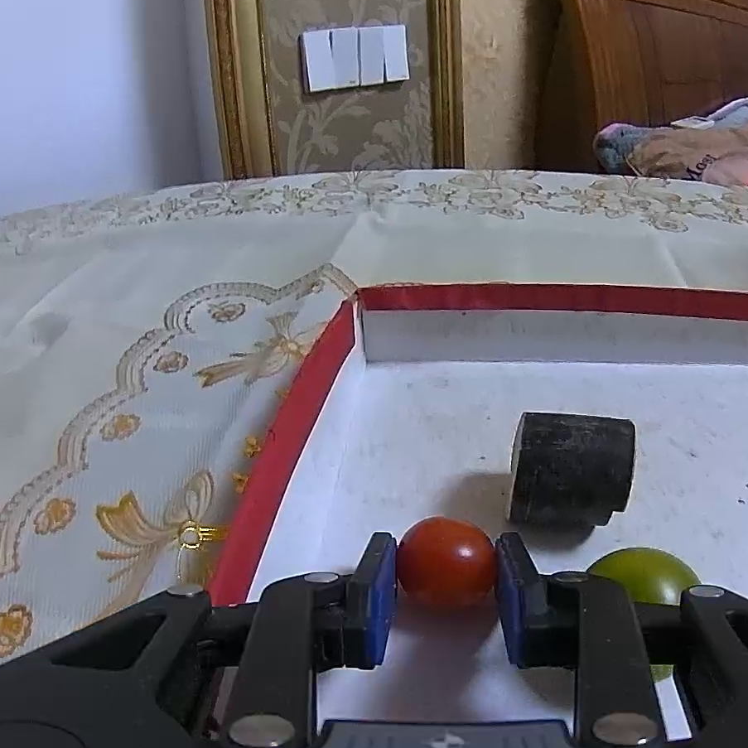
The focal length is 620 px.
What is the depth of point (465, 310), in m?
0.251
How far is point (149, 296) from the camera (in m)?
0.339
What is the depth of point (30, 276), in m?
0.388
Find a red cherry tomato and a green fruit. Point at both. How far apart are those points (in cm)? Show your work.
Red cherry tomato: pixel (443, 560), depth: about 13.9 cm
Green fruit: pixel (650, 575), depth: about 13.2 cm
Difference in the image plane: about 4.7 cm
Depth difference = 13.9 - 13.2 = 0.7 cm
Straight-line distance = sqrt(difference in the image plane^2 + depth difference^2) = sqrt(4.7^2 + 0.7^2) = 4.8 cm
